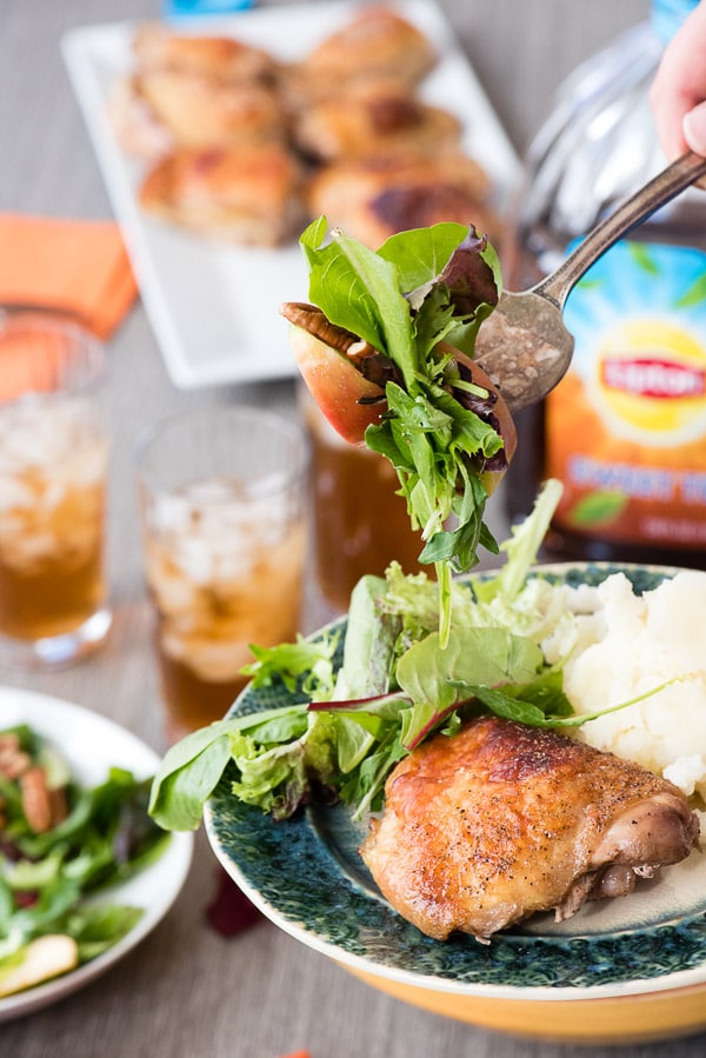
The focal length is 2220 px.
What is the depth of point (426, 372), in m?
0.675
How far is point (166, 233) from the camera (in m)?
1.325
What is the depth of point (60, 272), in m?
1.358
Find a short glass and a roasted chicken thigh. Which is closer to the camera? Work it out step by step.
Short glass: pixel (221, 549), depth ≈ 98.1 cm
Roasted chicken thigh: pixel (519, 827), depth ≈ 69.1 cm
Compare the depths: 69.1 < 98.1
Answer: roasted chicken thigh
